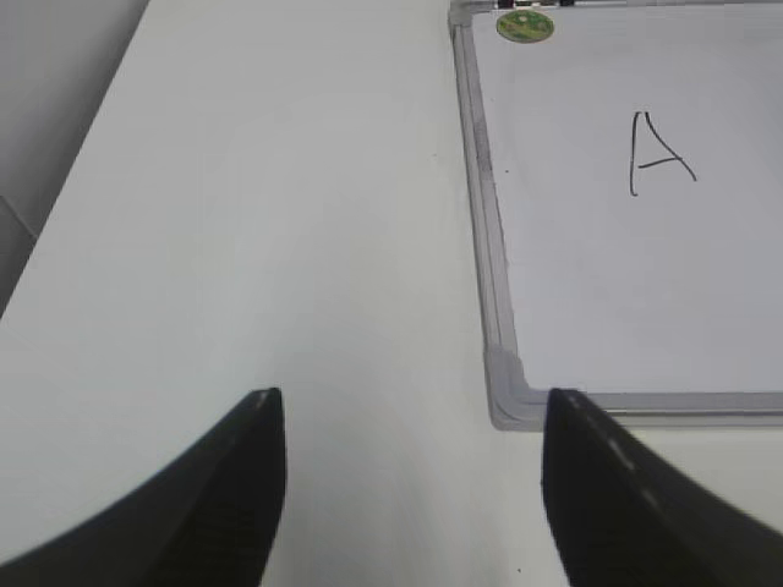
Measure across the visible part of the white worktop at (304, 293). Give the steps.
Real span ~ 31.6 cm
Opposite edges: (16, 293), (475, 293)
Span in pixels = 475 - 16 = 459 px
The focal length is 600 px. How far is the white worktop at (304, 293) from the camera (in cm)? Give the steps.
Distance from the camera = focal length * real span / span in pixels = 600 * 31.6 / 459 = 41.3 cm
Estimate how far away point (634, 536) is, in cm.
7.9
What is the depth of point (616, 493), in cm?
8.5
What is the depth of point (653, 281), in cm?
40.8
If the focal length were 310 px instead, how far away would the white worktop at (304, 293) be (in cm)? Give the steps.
Distance from the camera = focal length * real span / span in pixels = 310 * 31.6 / 459 = 21.3 cm
